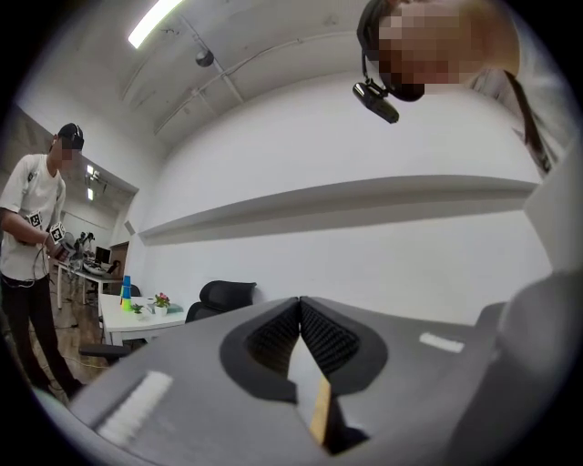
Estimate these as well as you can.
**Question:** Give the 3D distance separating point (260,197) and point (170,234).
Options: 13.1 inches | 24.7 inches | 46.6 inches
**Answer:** 46.6 inches

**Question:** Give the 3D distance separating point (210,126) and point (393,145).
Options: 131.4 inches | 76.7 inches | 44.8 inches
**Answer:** 76.7 inches

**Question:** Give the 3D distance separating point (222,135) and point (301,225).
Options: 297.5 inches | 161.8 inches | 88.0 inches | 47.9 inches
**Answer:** 47.9 inches

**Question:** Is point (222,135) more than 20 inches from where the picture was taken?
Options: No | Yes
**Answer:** Yes

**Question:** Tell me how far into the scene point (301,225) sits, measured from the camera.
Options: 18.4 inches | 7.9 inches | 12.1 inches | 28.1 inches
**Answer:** 28.1 inches

